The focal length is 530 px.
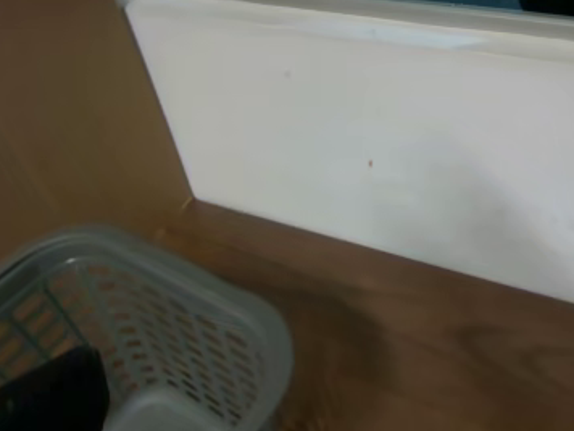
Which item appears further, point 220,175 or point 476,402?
point 220,175

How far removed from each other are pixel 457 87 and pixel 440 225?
223 mm

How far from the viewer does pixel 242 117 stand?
0.759m

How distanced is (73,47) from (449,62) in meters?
0.459

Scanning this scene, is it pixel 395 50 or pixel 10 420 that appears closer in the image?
pixel 10 420

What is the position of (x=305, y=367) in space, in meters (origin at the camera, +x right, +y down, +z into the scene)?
(0.027, 0.197, 0.695)

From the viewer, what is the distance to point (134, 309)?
22.52 inches

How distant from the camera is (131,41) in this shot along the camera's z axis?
2.454 feet

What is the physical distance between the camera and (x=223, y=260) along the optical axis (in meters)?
0.856

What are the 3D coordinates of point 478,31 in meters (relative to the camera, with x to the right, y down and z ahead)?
(0.193, -0.186, 0.502)

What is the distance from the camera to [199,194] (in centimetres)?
95.7

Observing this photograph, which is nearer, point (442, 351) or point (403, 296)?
point (442, 351)

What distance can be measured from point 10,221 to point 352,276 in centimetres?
45.4

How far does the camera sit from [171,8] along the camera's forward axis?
2.248 feet

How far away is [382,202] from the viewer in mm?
739

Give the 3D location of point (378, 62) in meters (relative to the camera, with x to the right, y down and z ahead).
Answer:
(0.104, -0.174, 0.581)

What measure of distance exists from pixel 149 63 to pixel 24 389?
0.754m

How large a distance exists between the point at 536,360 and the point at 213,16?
0.597m

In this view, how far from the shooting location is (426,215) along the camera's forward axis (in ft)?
2.340

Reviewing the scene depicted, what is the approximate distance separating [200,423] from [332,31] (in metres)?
0.481

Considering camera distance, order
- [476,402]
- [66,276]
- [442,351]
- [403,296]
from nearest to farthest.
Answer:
[66,276] < [476,402] < [442,351] < [403,296]

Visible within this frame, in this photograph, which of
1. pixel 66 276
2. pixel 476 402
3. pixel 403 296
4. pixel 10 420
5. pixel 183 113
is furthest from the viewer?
pixel 183 113

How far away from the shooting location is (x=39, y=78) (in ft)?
2.123
